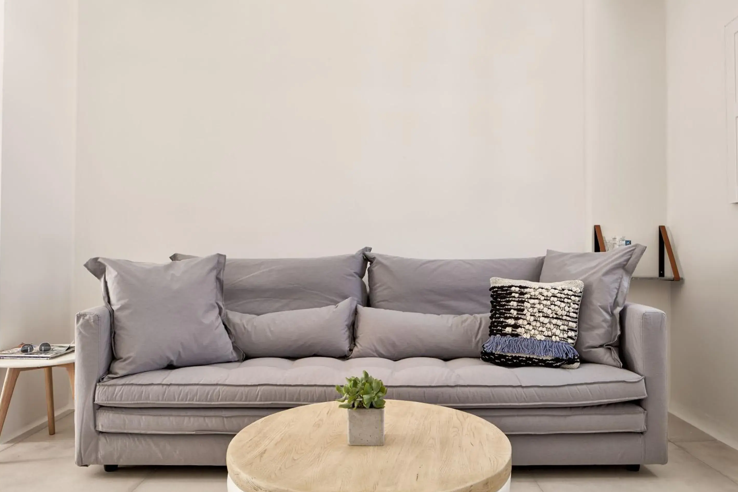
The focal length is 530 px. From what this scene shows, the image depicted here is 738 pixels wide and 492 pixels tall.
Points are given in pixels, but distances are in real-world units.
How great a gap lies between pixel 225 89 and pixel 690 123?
2829 millimetres

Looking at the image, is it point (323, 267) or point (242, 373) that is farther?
point (323, 267)

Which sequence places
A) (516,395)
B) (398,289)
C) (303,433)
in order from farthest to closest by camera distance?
1. (398,289)
2. (516,395)
3. (303,433)

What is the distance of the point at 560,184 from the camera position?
3.38 m

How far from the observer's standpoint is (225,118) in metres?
3.41

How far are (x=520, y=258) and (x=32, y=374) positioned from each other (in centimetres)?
278

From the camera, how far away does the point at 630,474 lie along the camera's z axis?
231 cm

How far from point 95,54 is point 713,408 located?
418 centimetres

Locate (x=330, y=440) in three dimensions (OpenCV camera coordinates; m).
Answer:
(-0.11, 0.57, 1.57)

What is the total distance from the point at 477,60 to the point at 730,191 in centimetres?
161

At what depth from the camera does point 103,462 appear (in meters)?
2.27

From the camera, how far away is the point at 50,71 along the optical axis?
3.16 metres

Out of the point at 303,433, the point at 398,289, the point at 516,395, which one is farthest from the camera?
the point at 398,289

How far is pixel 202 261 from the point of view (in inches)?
106

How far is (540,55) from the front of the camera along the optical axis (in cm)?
339

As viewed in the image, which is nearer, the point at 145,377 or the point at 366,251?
the point at 145,377

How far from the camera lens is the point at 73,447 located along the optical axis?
2.65 metres

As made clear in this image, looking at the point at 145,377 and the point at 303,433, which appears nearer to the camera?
the point at 303,433

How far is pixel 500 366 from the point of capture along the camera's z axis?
2.41 m

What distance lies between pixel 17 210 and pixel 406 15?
2546mm

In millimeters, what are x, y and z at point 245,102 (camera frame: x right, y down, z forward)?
(-786, -914, 3412)

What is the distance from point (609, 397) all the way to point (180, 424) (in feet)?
5.88

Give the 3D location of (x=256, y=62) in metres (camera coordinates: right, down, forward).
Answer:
(-0.72, -1.17, 3.42)
